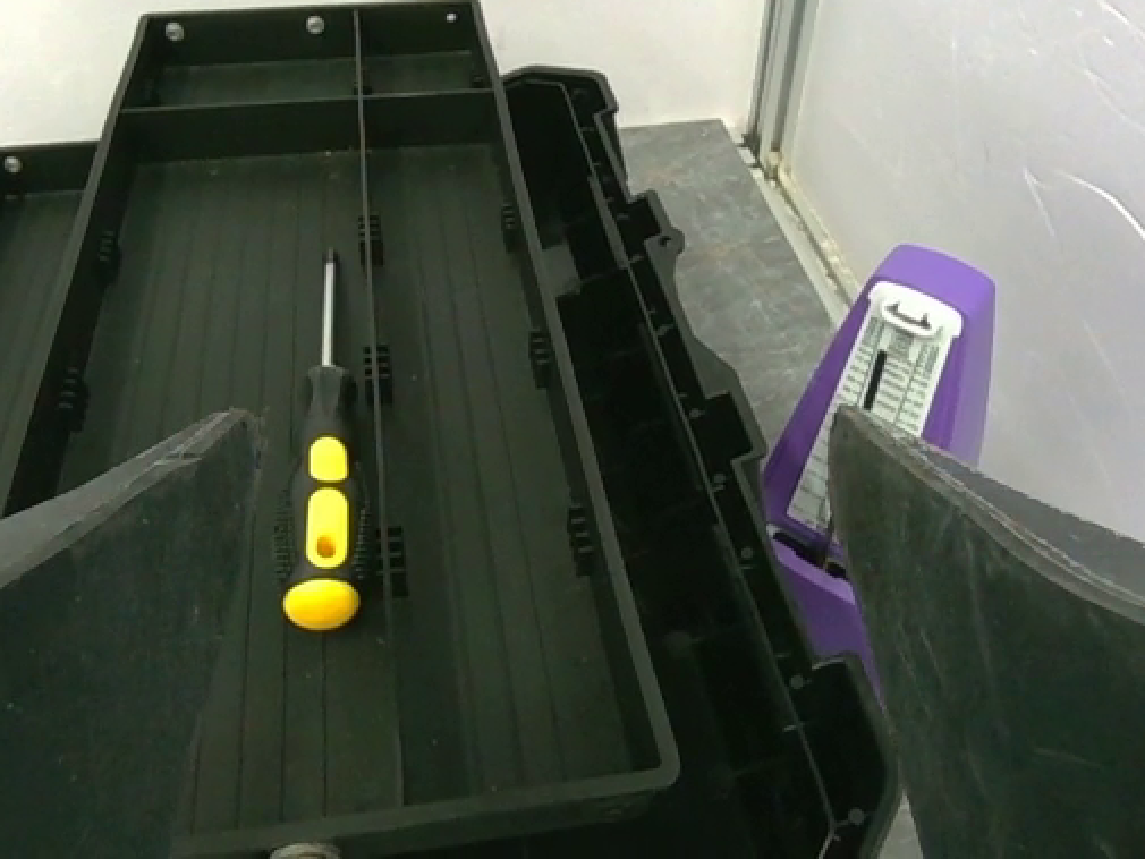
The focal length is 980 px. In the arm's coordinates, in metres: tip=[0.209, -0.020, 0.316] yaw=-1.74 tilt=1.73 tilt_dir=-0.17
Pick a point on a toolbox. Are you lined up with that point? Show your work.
Toolbox: pixel (570, 699)
Where the gripper would land if lowered straight down: (557, 761)
Offset right in the picture: about 0.003 m
Offset up in the picture: about 0.015 m
Picture right, in the arm's axes = (cos(yaw), sin(yaw)) = (cos(-1.74), sin(-1.74)) = (-0.168, -0.986)
Picture up, in the arm's axes = (-sin(yaw), cos(yaw)) = (0.986, -0.168)
Move = offset right * picture right + offset up * picture up = 0.003 * (-0.168, -0.986) + 0.015 * (0.986, -0.168) = (0.014, -0.005) m
Target = tip + move = (0.209, -0.020) + (0.014, -0.005) = (0.223, -0.025) m
Distance to move = sqrt(0.014^2 + (-0.005)^2) = 0.015 m
Lined up (within 0.02 m)? 0.015 < 0.02, so yes
